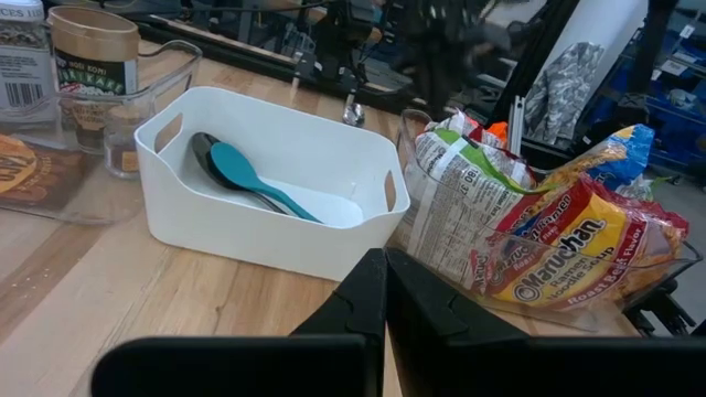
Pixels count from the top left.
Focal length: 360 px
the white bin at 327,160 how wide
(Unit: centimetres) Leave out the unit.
19.0
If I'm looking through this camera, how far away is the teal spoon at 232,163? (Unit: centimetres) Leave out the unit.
34.9
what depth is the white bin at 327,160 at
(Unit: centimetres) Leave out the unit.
38.3
